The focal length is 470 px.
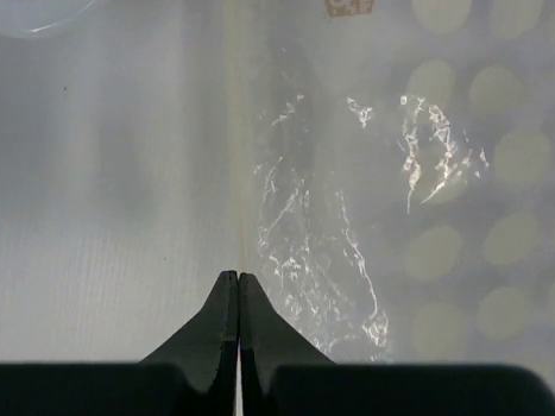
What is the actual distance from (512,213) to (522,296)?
4.9cm

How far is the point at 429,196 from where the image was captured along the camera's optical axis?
0.261 meters

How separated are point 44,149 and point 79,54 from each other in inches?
2.22

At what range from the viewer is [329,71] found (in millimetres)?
252

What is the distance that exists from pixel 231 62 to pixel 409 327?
179mm

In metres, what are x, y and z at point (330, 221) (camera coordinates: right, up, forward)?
(0.029, -0.008, 0.261)

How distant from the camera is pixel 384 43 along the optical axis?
250 millimetres

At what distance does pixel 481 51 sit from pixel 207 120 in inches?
5.85

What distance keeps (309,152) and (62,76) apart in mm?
142

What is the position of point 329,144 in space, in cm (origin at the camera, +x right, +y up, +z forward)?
(2.8, 3.4, 25.6)

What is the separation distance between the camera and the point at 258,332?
0.095 meters

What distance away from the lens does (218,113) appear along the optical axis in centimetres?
25.4

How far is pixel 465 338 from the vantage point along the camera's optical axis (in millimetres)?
273

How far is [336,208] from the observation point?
26.0 centimetres

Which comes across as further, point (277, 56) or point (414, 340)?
point (414, 340)

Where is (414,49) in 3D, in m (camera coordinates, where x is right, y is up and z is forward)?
(0.071, 0.083, 0.250)

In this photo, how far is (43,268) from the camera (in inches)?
10.44

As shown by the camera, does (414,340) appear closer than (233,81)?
No

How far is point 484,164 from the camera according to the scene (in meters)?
0.260

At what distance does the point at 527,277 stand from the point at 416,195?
80mm
